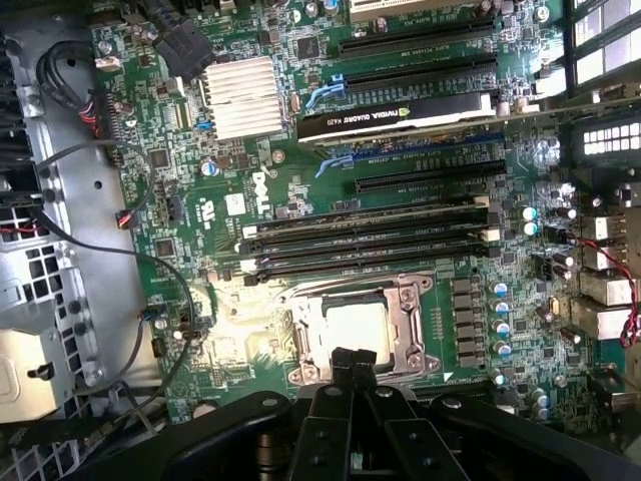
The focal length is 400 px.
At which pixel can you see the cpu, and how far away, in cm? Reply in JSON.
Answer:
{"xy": [358, 327], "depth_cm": 25.9}

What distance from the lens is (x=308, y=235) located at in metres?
0.254

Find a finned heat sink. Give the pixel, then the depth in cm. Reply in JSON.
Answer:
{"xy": [240, 95], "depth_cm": 23.8}

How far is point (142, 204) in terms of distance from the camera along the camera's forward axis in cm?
26.1

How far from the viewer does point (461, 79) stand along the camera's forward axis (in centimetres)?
23.7

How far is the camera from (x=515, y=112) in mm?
183

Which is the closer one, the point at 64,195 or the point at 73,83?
the point at 73,83

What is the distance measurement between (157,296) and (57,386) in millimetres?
86

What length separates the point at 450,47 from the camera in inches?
9.23

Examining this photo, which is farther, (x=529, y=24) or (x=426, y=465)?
(x=529, y=24)

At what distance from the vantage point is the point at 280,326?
0.886 feet

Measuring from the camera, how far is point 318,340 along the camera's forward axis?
26.3 cm

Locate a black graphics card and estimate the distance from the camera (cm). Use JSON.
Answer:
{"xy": [401, 115], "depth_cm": 17.6}

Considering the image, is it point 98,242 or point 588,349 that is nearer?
point 588,349

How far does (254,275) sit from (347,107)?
120 millimetres

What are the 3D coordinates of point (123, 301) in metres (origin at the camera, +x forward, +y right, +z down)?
(0.293, -0.147, 0.042)

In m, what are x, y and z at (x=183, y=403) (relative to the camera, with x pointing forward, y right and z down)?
(0.285, -0.099, 0.115)

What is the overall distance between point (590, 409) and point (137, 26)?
388mm

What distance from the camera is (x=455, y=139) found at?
0.220m
